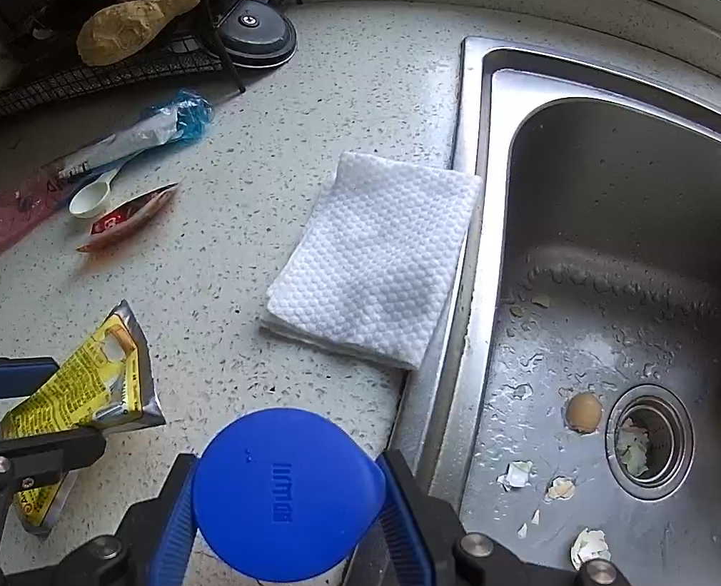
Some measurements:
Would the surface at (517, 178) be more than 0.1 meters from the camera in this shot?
yes
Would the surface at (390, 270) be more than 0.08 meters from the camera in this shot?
yes
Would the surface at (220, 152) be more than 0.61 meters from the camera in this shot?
no
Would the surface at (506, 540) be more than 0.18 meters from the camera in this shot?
yes
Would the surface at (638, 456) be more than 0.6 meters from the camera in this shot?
no
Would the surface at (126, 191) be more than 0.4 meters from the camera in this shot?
no
